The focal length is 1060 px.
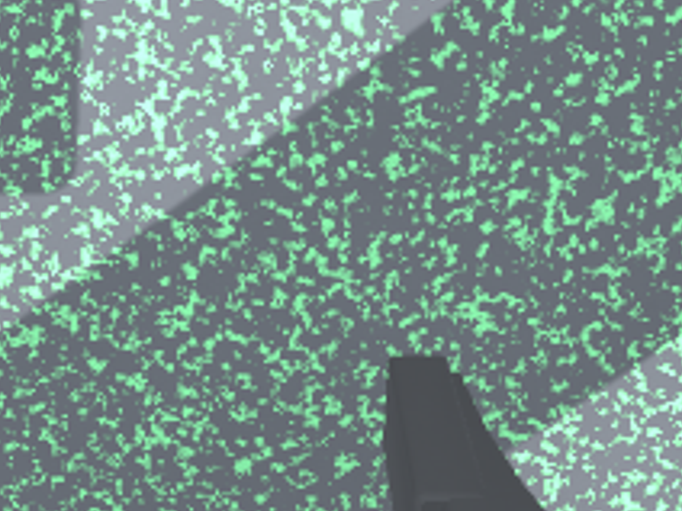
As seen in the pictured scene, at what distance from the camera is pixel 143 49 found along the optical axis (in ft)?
0.686

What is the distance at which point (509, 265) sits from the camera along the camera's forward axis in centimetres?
23.0

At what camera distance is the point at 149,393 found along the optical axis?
0.780 feet

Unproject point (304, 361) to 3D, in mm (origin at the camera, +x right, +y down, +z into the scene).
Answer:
(-9, 23, 236)

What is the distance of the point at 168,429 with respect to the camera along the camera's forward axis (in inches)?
9.50

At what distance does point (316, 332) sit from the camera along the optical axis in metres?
0.234

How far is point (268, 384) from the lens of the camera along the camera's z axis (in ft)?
0.781

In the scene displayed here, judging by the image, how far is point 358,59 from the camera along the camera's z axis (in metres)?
0.212

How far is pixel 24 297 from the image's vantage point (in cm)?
22.8

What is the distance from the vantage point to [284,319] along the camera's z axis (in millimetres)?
232
